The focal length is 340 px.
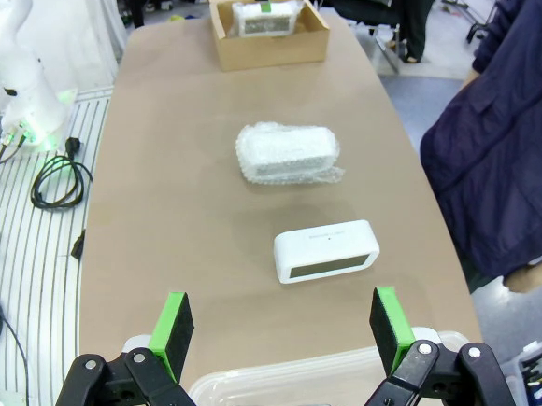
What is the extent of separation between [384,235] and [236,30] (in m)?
0.587

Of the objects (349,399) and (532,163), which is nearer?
(349,399)

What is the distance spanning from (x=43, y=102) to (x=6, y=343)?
1.908 ft

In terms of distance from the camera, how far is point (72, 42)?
1.535m

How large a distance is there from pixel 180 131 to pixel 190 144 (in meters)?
0.040

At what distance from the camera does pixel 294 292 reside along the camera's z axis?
0.466 meters

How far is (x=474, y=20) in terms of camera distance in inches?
111.28

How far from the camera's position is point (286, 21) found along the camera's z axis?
74.5 centimetres

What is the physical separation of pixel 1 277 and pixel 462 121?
102.7cm

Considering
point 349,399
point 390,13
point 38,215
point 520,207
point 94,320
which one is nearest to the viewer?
point 349,399

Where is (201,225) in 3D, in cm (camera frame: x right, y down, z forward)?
(-10.7, 3.4, 51.4)

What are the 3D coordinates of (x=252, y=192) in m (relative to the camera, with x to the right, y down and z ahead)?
(-0.029, -0.017, 0.548)

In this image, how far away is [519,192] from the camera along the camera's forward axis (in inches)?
18.64

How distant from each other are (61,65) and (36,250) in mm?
1564

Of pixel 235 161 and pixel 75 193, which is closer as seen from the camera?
pixel 235 161

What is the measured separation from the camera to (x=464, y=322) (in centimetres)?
44.2

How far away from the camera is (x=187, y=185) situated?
552mm

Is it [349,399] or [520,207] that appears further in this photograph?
[520,207]

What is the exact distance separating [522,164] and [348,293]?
0.367m

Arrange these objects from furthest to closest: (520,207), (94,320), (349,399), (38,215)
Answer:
(38,215) > (520,207) > (94,320) > (349,399)

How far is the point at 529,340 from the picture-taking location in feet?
4.143

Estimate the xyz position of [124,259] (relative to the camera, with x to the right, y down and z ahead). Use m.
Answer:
(-0.222, 0.085, 0.480)

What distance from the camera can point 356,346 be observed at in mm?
425
